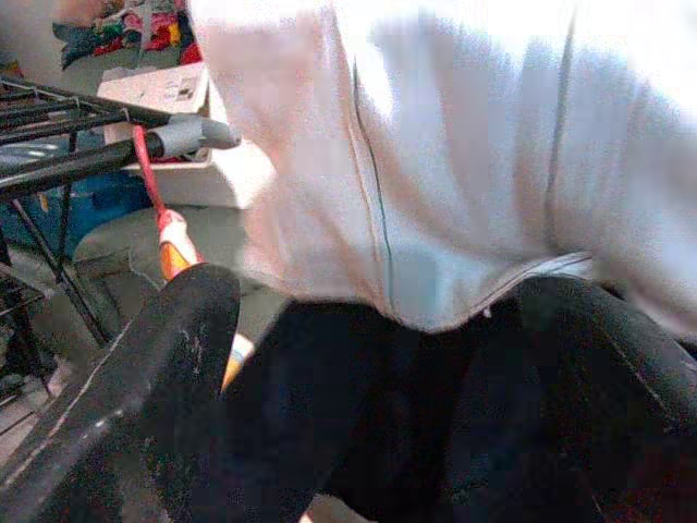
The distance from the camera to the spot at pixel [560, 348] is 8.5 centimetres.
The distance from the camera to the spot at pixel [167, 371] is 6.3 centimetres.
The distance from the camera to the spot at pixel [614, 275] is 10.5 centimetres.
The distance from the camera to the spot at pixel [197, 321] is 7.6 centimetres.
The distance from the camera to the spot at pixel [616, 445] is 6.9 centimetres.
The distance from the camera to the spot at pixel [592, 425] is 7.5 centimetres.
As the crow flies, the spot at pixel [197, 321] to the spot at pixel [614, 275] is 9.4 centimetres.
The spot at pixel [597, 31] sits 8.3 centimetres from the camera.
